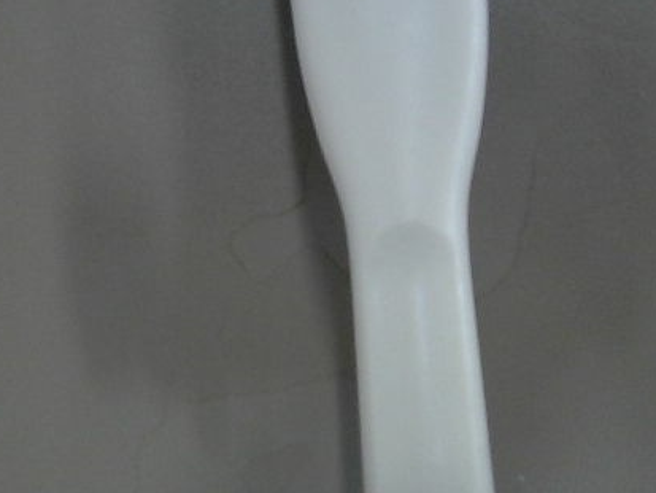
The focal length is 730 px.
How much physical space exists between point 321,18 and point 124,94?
6.1cm

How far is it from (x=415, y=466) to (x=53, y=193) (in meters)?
0.122

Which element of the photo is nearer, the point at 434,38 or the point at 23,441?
the point at 434,38

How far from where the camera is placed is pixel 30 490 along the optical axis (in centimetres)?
21.6

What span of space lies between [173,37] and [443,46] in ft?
0.245

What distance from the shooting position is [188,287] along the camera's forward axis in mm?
206

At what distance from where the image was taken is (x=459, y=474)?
174mm

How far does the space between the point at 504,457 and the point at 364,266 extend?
0.075m

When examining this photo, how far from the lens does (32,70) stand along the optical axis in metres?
0.201

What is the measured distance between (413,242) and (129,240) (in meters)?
0.082

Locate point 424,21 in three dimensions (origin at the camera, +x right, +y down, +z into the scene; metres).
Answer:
(0.023, -0.052, 0.170)

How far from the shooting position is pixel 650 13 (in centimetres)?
19.0

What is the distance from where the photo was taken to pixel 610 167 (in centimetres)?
19.6

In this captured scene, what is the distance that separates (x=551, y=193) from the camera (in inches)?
7.77

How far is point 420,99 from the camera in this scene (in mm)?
171

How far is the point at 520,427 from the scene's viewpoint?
0.674 feet

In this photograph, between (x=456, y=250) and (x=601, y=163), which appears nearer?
(x=456, y=250)

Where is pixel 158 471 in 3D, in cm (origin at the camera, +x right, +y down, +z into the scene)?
(-4.9, 6.5, 21.3)

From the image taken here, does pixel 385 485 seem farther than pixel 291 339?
No

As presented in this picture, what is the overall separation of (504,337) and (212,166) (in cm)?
9.3

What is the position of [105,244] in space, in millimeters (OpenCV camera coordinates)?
(-62, -1, 206)
